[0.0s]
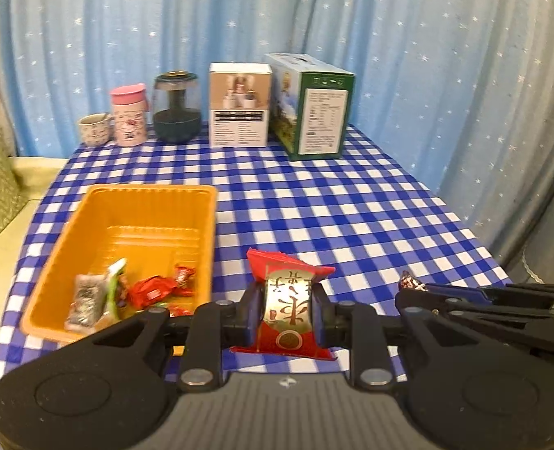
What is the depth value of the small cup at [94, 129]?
It's 630 mm away.

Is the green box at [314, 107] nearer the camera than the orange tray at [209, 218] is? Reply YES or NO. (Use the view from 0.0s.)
NO

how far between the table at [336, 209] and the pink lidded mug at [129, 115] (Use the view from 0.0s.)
approx 524 mm

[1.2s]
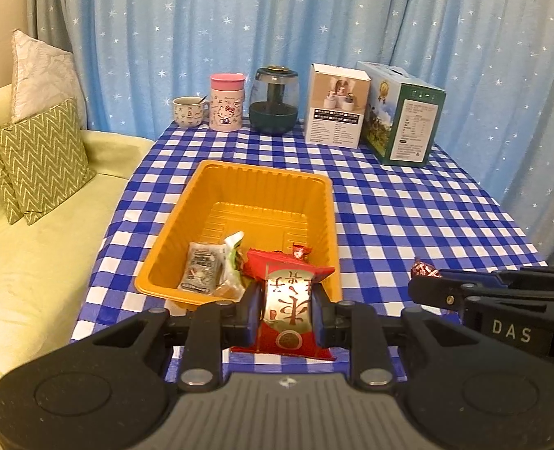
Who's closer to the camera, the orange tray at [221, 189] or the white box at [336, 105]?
The orange tray, it seems.

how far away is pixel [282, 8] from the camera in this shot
Its depth is about 777 mm.

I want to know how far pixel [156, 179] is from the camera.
It's roughly 545 mm from the lens.

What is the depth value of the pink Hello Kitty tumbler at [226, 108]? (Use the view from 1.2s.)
I'd estimate 714 mm.

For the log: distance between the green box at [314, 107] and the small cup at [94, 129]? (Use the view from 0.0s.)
roughly 530 mm

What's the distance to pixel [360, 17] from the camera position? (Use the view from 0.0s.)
It's 745 mm away.

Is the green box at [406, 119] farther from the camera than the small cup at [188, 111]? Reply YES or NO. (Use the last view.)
NO

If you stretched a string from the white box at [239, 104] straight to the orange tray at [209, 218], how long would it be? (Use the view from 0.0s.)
My estimate is 353 mm.

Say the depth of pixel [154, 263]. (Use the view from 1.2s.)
It's 314 mm away.

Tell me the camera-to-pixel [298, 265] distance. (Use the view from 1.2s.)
It's about 157 mm away.

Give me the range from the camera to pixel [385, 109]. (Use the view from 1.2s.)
Close to 638 mm.

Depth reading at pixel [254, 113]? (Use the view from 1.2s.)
733 mm, roughly.

